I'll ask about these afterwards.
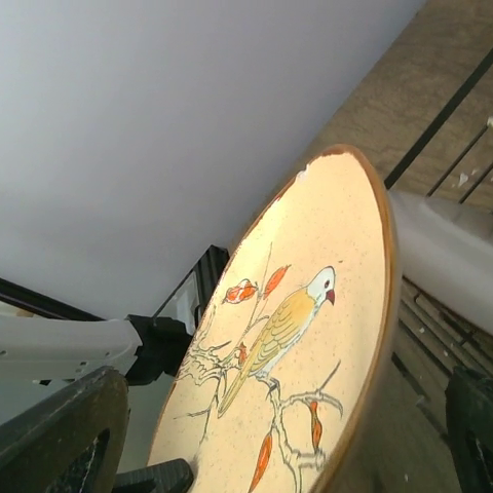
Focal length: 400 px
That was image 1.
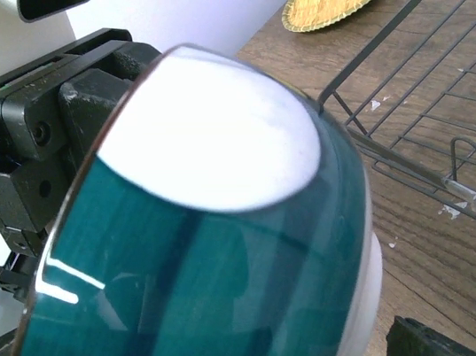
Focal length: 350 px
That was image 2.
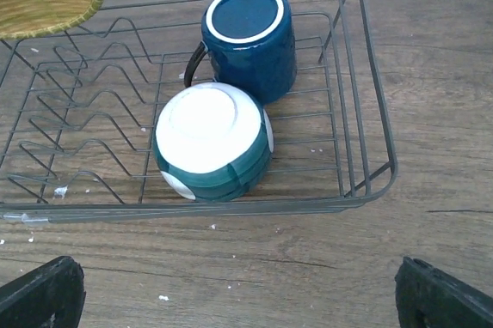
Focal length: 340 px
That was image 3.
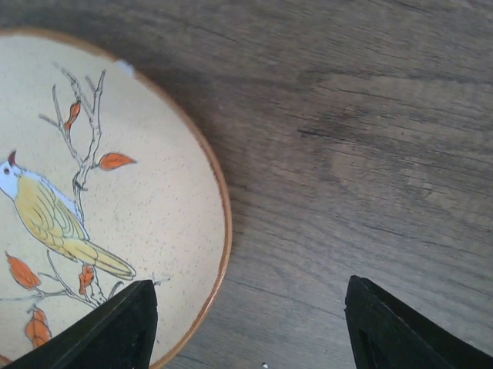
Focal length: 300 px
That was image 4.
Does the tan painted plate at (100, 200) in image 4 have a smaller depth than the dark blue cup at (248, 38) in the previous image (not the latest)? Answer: yes
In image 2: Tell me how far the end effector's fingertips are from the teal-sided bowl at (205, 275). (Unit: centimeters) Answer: 4.9
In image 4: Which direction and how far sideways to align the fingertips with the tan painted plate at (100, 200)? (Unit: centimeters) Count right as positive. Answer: -8.8
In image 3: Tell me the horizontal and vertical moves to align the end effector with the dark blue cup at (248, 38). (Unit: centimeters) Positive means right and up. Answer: (0.7, 4.2)
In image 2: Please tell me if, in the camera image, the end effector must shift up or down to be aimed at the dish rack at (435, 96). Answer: up
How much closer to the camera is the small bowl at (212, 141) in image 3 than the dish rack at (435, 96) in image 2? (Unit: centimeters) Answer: 8.6
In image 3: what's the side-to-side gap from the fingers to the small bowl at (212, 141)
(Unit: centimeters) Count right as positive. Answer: -2.2
